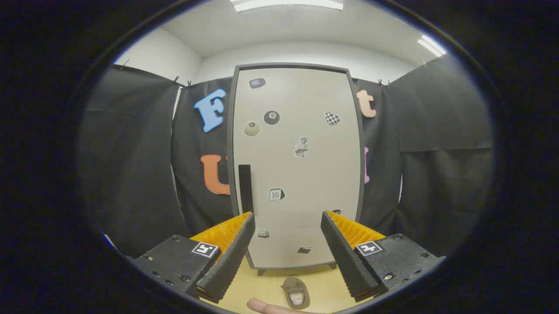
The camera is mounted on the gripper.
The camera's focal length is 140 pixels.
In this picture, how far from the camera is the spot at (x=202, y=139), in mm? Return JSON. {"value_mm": 951}
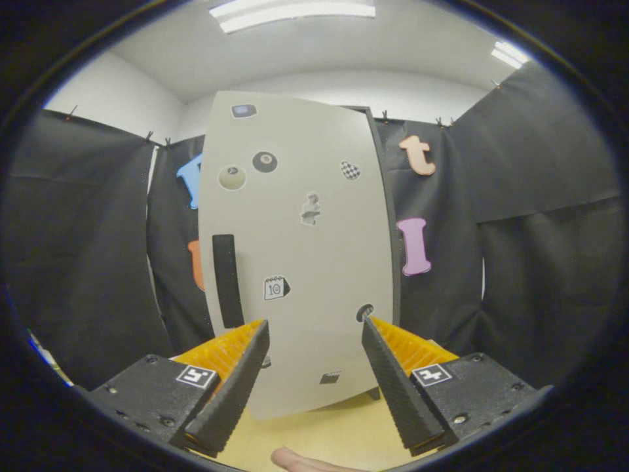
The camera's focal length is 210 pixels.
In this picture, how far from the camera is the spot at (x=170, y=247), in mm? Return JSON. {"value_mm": 837}
